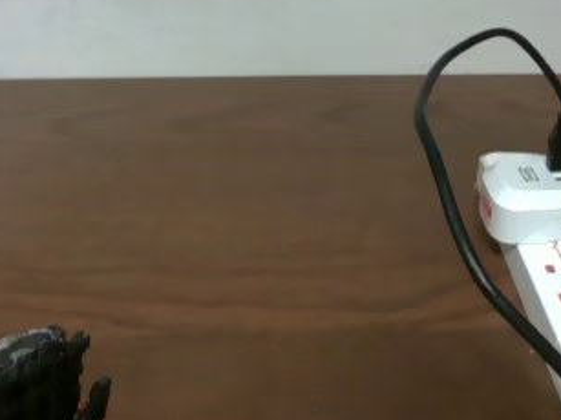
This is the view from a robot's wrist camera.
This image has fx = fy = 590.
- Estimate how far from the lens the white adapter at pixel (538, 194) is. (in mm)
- Roughly 314 mm.
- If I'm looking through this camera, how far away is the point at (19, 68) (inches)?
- 25.1 in, roughly.
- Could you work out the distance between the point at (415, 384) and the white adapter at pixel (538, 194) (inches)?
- Just about 4.9 in.
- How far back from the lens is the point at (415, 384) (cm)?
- 28.7 cm or so.
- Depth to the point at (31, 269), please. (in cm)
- 39.2 cm, roughly.
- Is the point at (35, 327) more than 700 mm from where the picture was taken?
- nope
